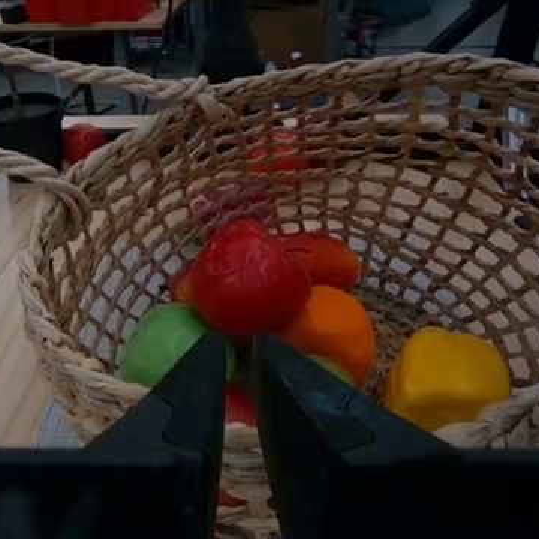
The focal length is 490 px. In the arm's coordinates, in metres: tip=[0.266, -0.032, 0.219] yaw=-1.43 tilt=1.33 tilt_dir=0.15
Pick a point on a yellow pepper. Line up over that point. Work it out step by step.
Yellow pepper: pixel (448, 376)
Spot straight below the gripper: below the picture
Gap right in the picture ≈ 0.134 m
Gap up in the picture ≈ 0.128 m
Picture right, in the arm's axes = (cos(yaw), sin(yaw)) = (cos(-1.43), sin(-1.43)) = (0.140, -0.990)
Picture up, in the arm's axes = (-sin(yaw), cos(yaw)) = (0.990, 0.140)
Move = gap right · picture right + gap up · picture up = 0.134 · (0.140, -0.990) + 0.128 · (0.990, 0.140) = (0.145, -0.115) m
Goal = tip + move = (0.266, -0.032) + (0.145, -0.115) = (0.411, -0.147) m
Length of the move = √(0.145² + (-0.115)²) = 0.185 m
Lined up before the move (within 0.02 m)? 0.185 ≥ 0.02, so no
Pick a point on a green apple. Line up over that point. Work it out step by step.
Green apple: pixel (169, 330)
Spot straight below the gripper: below the picture
Gap right in the picture ≈ -0.035 m
Gap up in the picture ≈ 0.162 m
Picture right, in the arm's axes = (cos(yaw), sin(yaw)) = (cos(-1.43), sin(-1.43)) = (0.140, -0.990)
Picture up, in the arm's axes = (-sin(yaw), cos(yaw)) = (0.990, 0.140)
Move = gap right · picture right + gap up · picture up = -0.035 · (0.140, -0.990) + 0.162 · (0.990, 0.140) = (0.155, 0.057) m
Goal = tip + move = (0.266, -0.032) + (0.155, 0.057) = (0.421, 0.025) m
Length of the move = √(0.155² + 0.057²) = 0.165 m
Lined up before the move (within 0.02 m)? 0.165 ≥ 0.02, so no
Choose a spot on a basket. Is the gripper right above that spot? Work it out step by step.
Basket: pixel (475, 178)
Spot straight below the gripper: below the picture
Gap right in the picture ≈ 0.162 m
Gap up in the picture ≈ 0.211 m
Picture right, in the arm's axes = (cos(yaw), sin(yaw)) = (cos(-1.43), sin(-1.43)) = (0.140, -0.990)
Picture up, in the arm's axes = (-sin(yaw), cos(yaw)) = (0.990, 0.140)
Move = gap right · picture right + gap up · picture up = 0.162 · (0.140, -0.990) + 0.211 · (0.990, 0.140) = (0.232, -0.131) m
Goal = tip + move = (0.266, -0.032) + (0.232, -0.131) = (0.498, -0.163) m
Length of the move = √(0.232² + (-0.131)²) = 0.266 m
Lined up (within 0.02 m)? 0.266 ≥ 0.02, so no
